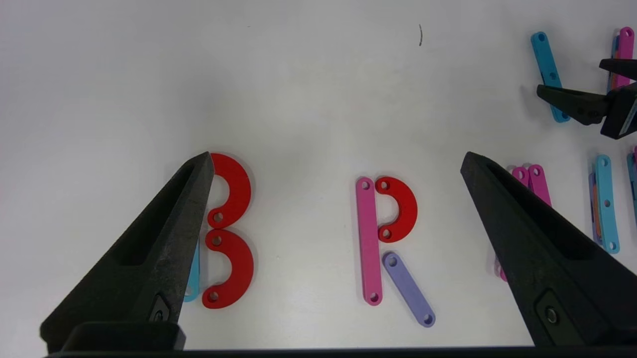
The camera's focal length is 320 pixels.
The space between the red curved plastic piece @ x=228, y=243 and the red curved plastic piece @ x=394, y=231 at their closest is 13 centimeters.
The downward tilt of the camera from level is 77°.
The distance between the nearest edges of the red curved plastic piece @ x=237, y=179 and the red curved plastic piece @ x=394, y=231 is 13 centimeters.
